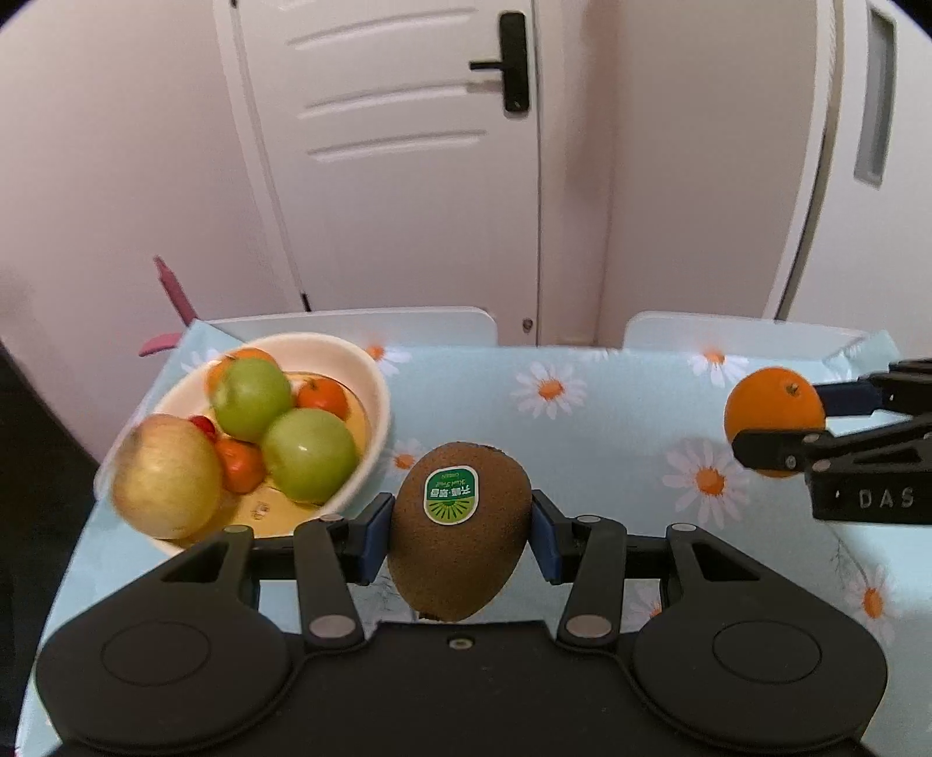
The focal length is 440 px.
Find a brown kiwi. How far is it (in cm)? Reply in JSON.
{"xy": [448, 571], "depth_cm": 12.4}
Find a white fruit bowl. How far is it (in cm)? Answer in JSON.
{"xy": [299, 353], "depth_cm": 33.0}
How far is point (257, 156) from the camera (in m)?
0.994
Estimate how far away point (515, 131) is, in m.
0.935
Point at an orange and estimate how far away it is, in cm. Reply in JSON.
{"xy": [775, 398], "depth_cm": 16.3}
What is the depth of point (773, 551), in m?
0.203
